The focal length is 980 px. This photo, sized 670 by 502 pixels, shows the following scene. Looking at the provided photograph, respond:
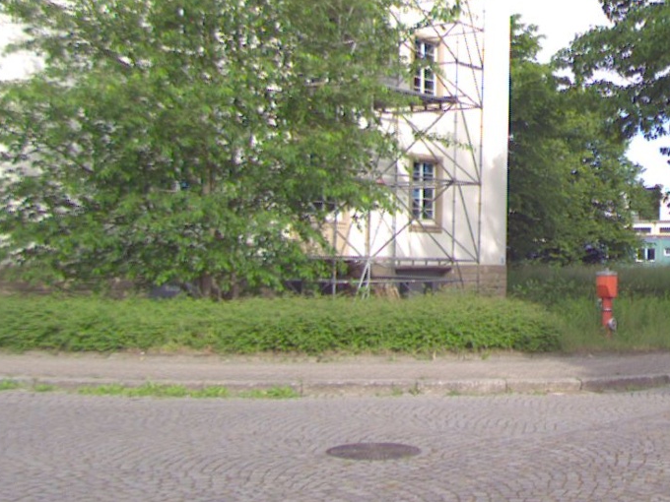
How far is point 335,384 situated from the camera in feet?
39.2

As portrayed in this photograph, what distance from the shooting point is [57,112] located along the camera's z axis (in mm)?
16324

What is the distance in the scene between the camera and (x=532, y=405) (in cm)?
1042

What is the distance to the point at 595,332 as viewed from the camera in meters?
15.1

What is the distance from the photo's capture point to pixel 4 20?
20977mm

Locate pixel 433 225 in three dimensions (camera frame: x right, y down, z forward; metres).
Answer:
(2.97, -0.74, 29.65)

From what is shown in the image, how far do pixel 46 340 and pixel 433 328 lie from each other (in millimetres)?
5337

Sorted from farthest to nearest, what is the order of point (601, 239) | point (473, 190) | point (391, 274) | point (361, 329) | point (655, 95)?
point (601, 239)
point (473, 190)
point (391, 274)
point (655, 95)
point (361, 329)

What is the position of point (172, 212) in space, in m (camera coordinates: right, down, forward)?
(-2.40, -0.58, 16.16)

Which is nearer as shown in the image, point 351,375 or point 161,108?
point 351,375

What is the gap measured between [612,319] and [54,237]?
8.92 m

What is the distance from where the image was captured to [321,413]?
9.73 metres

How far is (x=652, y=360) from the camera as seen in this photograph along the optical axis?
44.3ft

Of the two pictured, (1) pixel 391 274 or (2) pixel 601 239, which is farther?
(2) pixel 601 239

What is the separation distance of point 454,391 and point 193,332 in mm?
4164

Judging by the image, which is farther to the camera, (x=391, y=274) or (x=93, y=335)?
(x=391, y=274)

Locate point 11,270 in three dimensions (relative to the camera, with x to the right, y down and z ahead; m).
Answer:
(-5.12, 0.31, 17.66)

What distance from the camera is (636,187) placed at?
204ft

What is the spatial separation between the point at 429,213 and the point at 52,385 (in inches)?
643

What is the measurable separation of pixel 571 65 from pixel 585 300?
1214cm

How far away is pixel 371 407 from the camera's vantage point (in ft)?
33.4

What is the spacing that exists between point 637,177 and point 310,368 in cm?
5499

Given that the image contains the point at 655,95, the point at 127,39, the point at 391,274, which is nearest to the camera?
the point at 127,39
